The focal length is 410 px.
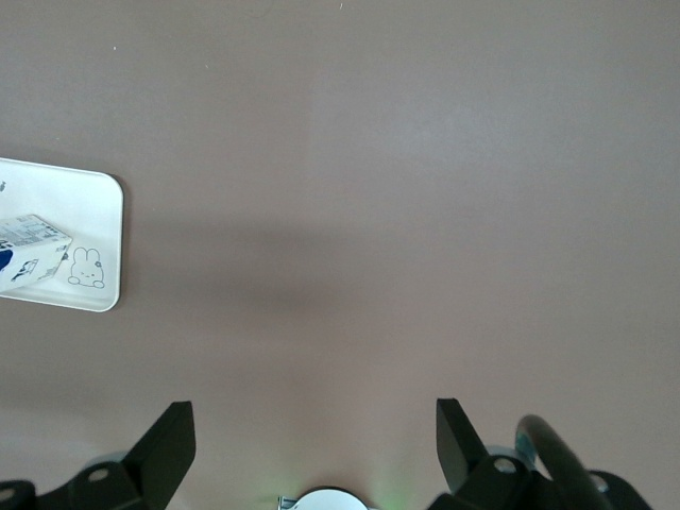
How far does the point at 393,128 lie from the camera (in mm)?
581

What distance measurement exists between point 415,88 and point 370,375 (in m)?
0.435

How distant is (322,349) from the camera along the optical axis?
0.650 m

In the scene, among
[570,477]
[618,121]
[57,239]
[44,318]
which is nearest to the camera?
[570,477]

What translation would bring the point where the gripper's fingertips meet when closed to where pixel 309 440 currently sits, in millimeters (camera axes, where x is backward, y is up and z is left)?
(-519, -246, 44)

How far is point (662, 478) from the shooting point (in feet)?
2.163

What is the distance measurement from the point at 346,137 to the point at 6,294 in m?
0.601

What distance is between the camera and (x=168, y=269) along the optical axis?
639 mm

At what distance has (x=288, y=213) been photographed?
0.612 meters

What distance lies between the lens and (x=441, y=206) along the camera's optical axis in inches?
23.54

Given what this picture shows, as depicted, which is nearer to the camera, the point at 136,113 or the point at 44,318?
the point at 136,113

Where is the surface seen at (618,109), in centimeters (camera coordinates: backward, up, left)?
(-55.9, 20.2, -37.9)

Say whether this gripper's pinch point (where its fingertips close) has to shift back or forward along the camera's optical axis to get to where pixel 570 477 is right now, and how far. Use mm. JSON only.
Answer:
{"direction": "back", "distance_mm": 65}

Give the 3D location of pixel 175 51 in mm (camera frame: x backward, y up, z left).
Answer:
(-578, 291, 236)

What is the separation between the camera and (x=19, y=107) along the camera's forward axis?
0.605m

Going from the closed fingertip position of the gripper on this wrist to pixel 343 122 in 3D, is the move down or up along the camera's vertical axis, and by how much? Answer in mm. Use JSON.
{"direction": "up", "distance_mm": 250}

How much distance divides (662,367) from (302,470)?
0.596m

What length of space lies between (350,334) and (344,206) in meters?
0.198

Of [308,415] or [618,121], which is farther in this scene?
[308,415]

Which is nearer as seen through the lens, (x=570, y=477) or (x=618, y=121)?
(x=570, y=477)

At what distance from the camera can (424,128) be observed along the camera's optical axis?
0.578 m

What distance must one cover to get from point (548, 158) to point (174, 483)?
602mm

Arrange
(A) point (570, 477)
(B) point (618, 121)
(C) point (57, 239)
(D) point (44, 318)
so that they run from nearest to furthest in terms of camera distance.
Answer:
(A) point (570, 477), (B) point (618, 121), (C) point (57, 239), (D) point (44, 318)

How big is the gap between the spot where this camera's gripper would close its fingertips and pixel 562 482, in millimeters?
91

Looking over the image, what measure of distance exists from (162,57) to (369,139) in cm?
31.7

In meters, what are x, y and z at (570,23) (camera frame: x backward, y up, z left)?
(-0.542, 0.310, -0.303)

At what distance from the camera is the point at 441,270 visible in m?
0.616
